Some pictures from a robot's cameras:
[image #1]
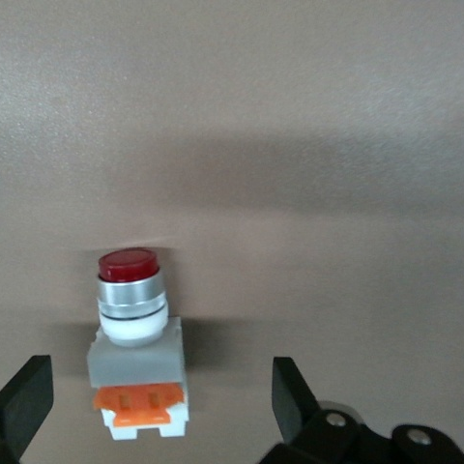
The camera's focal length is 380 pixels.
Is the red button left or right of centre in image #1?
Left

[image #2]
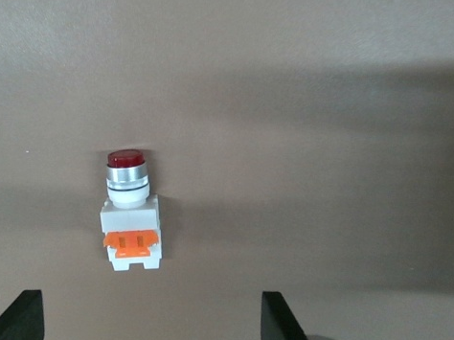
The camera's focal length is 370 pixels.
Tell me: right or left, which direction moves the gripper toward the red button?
Left

